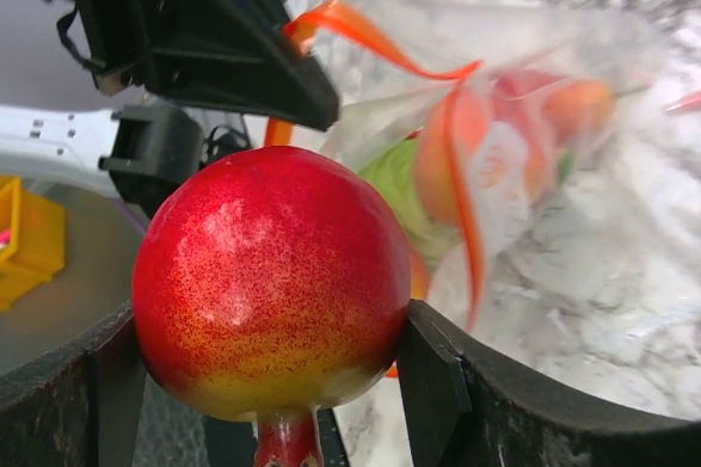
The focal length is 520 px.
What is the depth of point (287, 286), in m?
0.108
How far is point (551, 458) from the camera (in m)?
0.061
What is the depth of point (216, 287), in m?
0.108
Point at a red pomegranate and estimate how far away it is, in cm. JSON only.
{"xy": [272, 283], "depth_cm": 10.8}
